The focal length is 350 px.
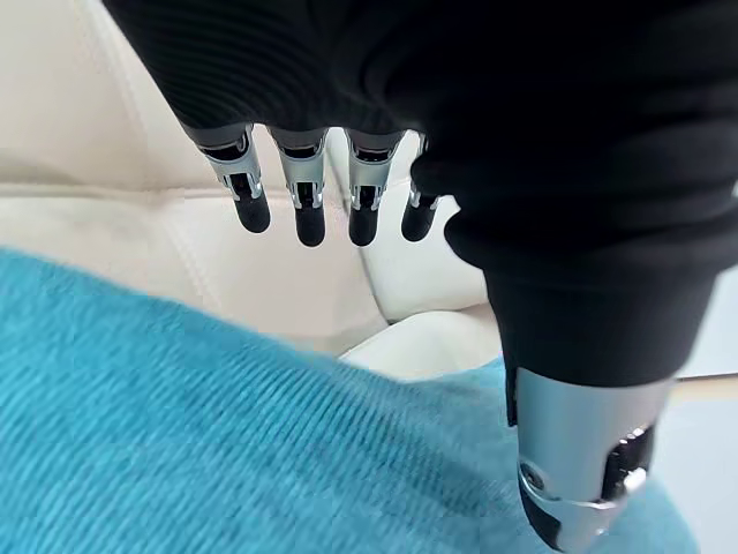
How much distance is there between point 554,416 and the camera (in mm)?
78

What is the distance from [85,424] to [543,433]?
10.1 cm

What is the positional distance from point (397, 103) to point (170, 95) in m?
0.058

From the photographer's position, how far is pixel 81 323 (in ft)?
0.273

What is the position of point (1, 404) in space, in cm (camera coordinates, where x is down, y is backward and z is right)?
(2.1, -6.2, -6.8)

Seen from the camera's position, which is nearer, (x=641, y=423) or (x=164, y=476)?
(x=641, y=423)

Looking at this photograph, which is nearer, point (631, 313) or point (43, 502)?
point (631, 313)

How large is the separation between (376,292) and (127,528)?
522 millimetres

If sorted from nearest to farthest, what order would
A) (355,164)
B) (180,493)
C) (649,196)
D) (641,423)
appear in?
1. (649,196)
2. (641,423)
3. (180,493)
4. (355,164)

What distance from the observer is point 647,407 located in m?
0.074

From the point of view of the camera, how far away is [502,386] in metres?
0.152

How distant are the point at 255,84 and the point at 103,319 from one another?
7.0cm

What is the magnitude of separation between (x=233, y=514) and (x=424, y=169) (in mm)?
110

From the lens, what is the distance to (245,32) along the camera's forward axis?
6.2cm

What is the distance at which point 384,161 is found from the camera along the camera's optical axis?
152 mm

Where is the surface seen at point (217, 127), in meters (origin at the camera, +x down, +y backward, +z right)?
(-0.045, -0.098, -0.045)

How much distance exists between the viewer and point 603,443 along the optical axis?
0.077m

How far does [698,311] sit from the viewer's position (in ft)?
0.217

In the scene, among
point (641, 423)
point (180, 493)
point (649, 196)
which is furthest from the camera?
point (180, 493)

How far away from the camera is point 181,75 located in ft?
0.241

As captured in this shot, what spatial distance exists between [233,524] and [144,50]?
119mm

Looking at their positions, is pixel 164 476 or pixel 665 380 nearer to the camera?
pixel 665 380

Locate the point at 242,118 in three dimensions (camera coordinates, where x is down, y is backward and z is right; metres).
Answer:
(-0.044, -0.091, -0.035)
